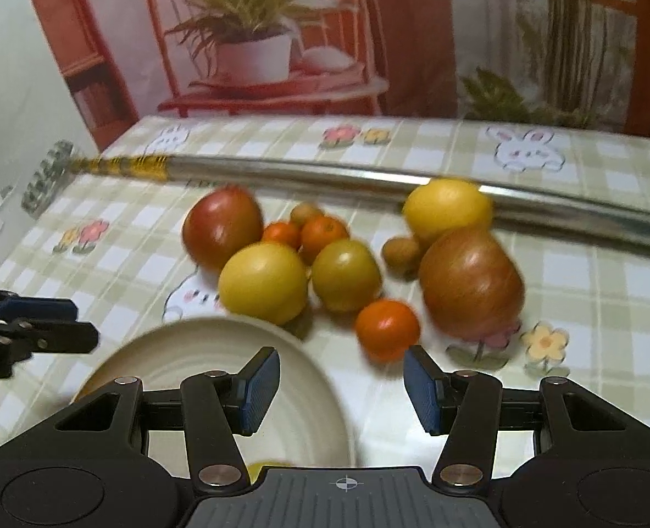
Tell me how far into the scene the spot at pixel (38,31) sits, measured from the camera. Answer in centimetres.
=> Estimated at 85.6 cm.
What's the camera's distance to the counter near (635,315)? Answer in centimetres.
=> About 21.4 cm.
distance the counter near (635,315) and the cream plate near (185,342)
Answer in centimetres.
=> Best guess: 30.4 cm.
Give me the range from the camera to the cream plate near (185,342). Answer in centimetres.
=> Roughly 26.1 cm from the viewpoint.
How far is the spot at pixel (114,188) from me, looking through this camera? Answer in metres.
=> Its depth is about 0.469 m.
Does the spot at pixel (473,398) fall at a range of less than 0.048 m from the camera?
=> no
